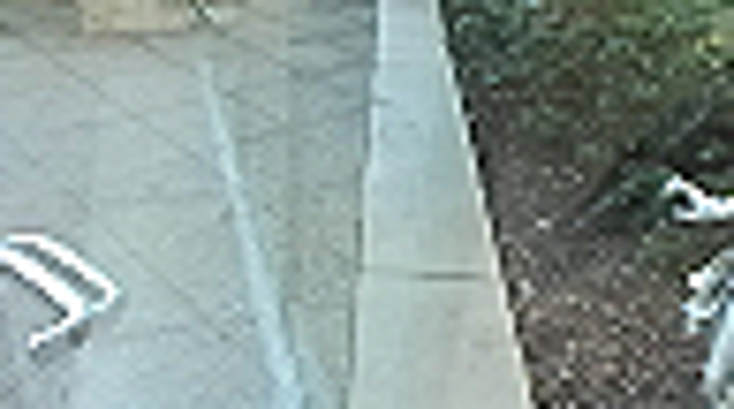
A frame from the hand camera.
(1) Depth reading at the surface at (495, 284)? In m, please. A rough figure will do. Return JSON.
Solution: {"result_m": 1.9}
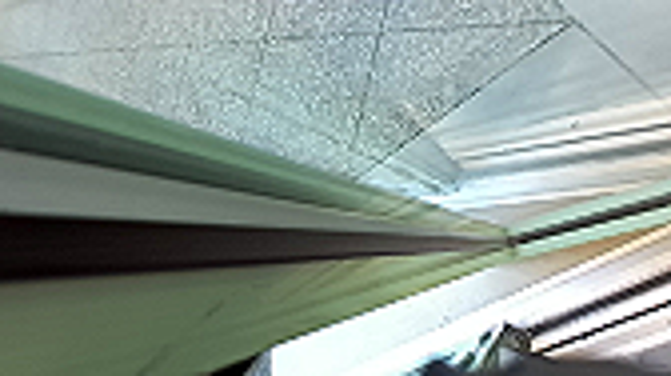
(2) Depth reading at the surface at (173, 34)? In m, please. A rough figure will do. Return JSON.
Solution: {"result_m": 1.6}
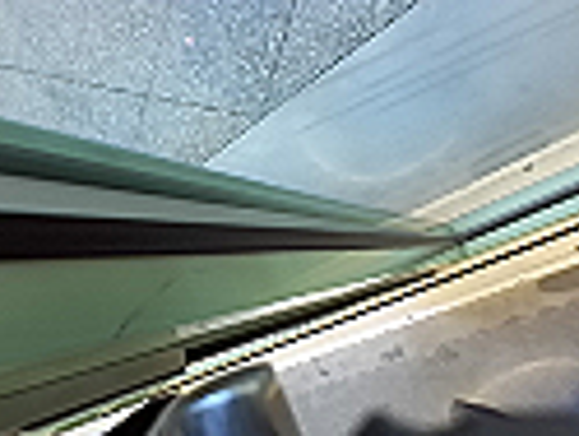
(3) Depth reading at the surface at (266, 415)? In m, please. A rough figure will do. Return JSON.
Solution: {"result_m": 0.1}
